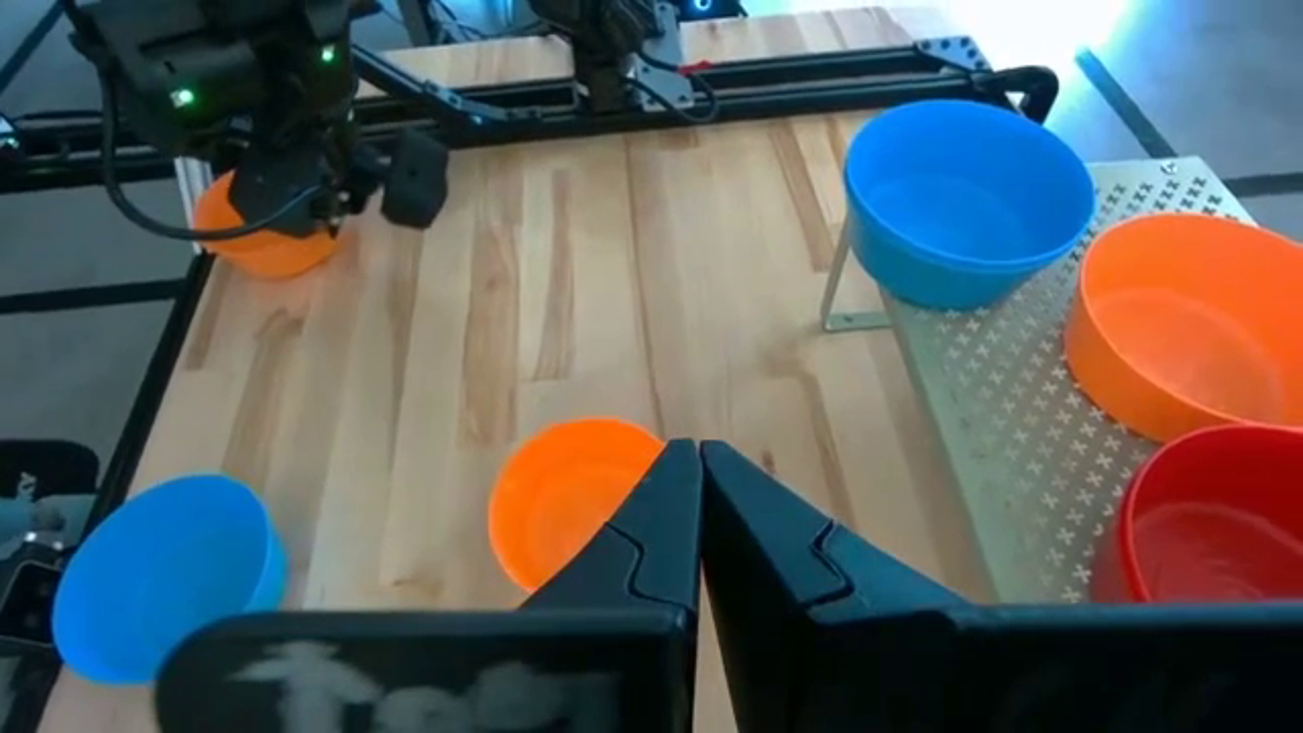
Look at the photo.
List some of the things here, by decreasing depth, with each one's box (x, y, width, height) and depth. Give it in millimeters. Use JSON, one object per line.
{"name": "orange bowl", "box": [489, 417, 175, 176], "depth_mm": 441}
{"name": "blue bowl", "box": [53, 474, 234, 210], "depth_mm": 423}
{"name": "blue bowl", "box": [845, 100, 250, 209], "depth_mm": 373}
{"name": "orange bowl", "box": [1065, 214, 238, 228], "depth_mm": 331}
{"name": "perforated metal rack", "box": [823, 157, 429, 446], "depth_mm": 297}
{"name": "red bowl", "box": [1091, 426, 212, 177], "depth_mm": 272}

